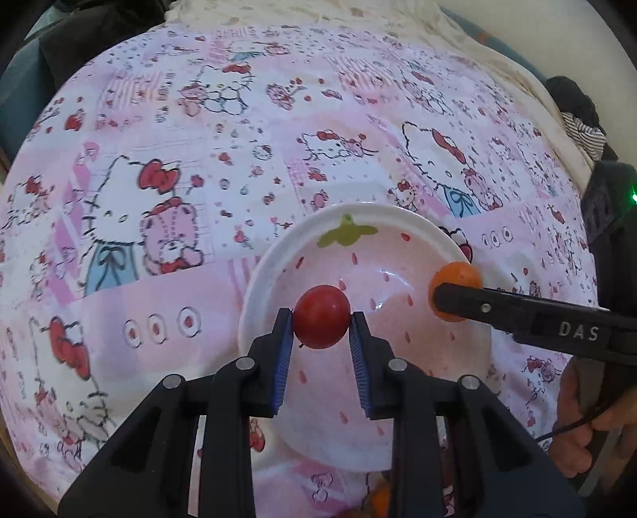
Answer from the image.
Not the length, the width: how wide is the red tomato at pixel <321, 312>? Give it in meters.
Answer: 0.027 m
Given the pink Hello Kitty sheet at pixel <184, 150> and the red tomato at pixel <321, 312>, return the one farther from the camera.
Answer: the pink Hello Kitty sheet
